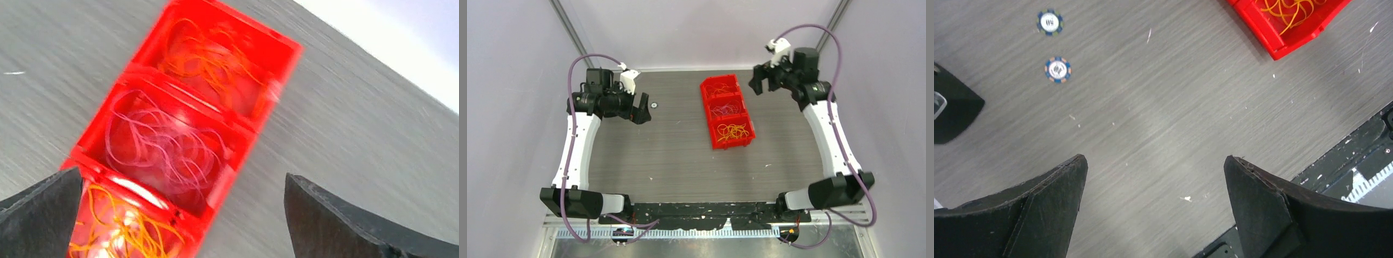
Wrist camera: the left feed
Q: How far would the fingers have to move in a straight line to touch the bin at (225, 179)?
1) 23.7 cm
2) 45.6 cm
A: 1) 23.7 cm
